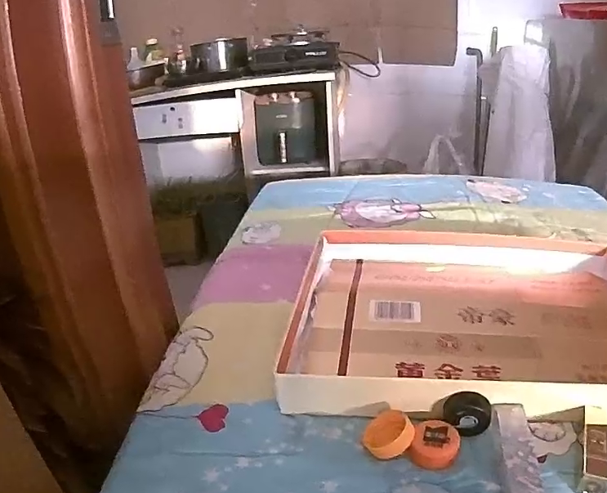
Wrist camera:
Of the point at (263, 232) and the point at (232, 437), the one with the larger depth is the point at (263, 232).
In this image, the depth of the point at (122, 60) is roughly 0.35 m.
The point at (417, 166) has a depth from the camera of 2.19 m.
